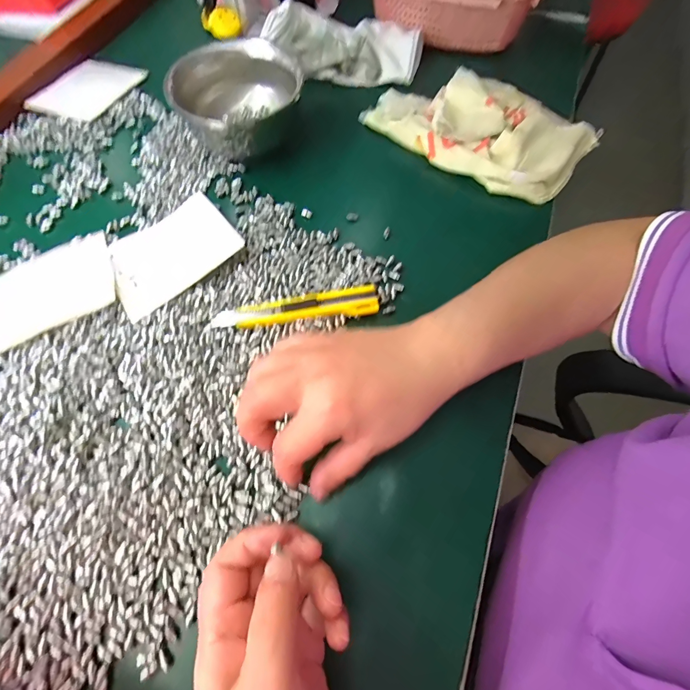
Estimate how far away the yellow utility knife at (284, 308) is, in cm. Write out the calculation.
Edge pixels: (210, 325), (379, 298)
Physical size across the line of sight ~ 14.0 cm
Size in the image = sqrt((379 - 210)**2 + (325 - 298)**2) = 171 px
Focal length ~ 370 px
Distance = focal length * physical size / size in the image = 370 * 14.0 / 171 = 30.3 cm
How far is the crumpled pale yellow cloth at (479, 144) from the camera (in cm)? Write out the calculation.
Edge pixels: (387, 90), (568, 181)
Physical size across the line of sight ~ 20.3 cm
Size in the image = sqrt((568 - 387)**2 + (181 - 90)**2) = 203 px
Distance = focal length * physical size / size in the image = 370 * 20.3 / 203 = 37.0 cm
